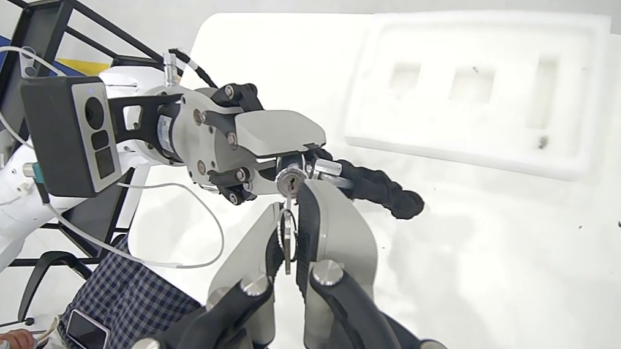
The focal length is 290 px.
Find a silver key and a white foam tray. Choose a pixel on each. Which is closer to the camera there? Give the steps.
Silver key: pixel (288, 236), depth ≈ 11.0 cm
White foam tray: pixel (474, 93), depth ≈ 39.1 cm
Comparison: 11.0 < 39.1
Closer to the camera: silver key
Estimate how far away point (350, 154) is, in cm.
48.7
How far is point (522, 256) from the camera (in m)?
0.368
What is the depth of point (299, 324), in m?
0.483
